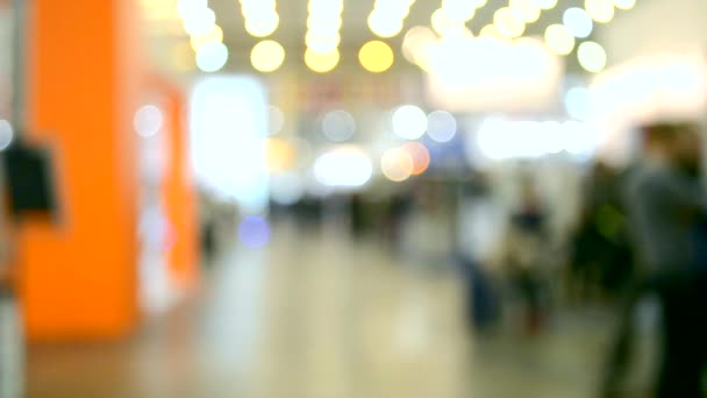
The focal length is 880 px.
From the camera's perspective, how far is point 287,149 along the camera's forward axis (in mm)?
31672

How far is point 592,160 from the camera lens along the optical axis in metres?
7.80

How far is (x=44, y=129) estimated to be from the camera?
7000 millimetres

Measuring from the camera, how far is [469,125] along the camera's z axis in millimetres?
12922

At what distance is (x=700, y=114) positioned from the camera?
1.39 m

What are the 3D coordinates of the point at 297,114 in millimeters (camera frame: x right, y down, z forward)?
(-1172, -1752, 18344)

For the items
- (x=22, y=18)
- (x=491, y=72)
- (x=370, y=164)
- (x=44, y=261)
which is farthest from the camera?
(x=370, y=164)

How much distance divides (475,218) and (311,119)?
16487 mm

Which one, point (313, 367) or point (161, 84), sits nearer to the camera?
point (313, 367)

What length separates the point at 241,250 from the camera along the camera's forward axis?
1841 centimetres

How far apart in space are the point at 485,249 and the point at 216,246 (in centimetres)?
824

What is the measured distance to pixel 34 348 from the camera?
639cm

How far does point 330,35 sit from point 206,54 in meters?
0.44

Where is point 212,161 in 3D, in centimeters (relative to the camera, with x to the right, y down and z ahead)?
(-232, -62, 1450)

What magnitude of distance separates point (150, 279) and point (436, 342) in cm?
333

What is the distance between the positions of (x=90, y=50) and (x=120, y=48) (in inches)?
9.7

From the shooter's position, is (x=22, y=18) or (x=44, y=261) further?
(x=44, y=261)

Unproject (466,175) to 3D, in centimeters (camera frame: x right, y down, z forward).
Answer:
(149, -31, 1157)

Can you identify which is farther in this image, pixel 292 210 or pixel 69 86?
pixel 292 210

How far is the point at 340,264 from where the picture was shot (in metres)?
14.4

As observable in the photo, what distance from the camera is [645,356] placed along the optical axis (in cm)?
574

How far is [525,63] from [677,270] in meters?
1.89

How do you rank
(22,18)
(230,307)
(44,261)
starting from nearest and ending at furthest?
(22,18), (44,261), (230,307)
